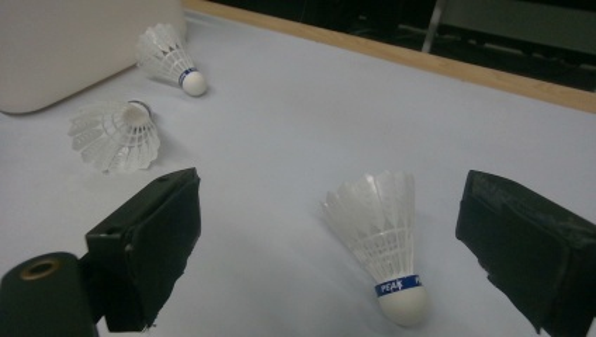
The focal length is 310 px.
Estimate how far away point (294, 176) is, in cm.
25.6
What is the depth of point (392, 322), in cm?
17.6
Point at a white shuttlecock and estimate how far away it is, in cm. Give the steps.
Pixel: (368, 207)
Endpoints: (366, 175), (382, 311)
Apparent size = √((382 - 366)² + (311 - 175)²) = 137 px
Actual size ≈ 7.6 cm
Depth = focal length · actual size / apparent size = 310 · 7.6 / 137 = 17.2 cm
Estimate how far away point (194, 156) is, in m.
0.270
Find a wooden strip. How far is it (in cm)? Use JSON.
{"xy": [555, 94], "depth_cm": 38.9}
